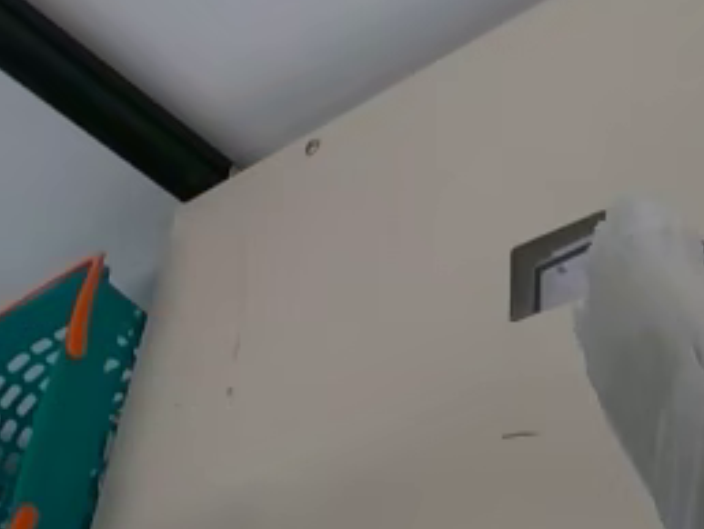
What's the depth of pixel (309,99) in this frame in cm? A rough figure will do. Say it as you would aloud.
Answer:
eighty-nine centimetres
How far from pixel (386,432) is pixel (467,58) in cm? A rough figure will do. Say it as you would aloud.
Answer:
twenty-eight centimetres
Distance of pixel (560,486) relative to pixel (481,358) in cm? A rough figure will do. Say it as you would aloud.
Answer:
ten centimetres
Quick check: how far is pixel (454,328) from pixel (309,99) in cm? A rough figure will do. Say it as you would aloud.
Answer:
thirty-four centimetres
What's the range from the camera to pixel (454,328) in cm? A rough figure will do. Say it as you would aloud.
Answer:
sixty-one centimetres
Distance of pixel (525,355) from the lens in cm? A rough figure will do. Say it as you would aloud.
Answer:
fifty-seven centimetres
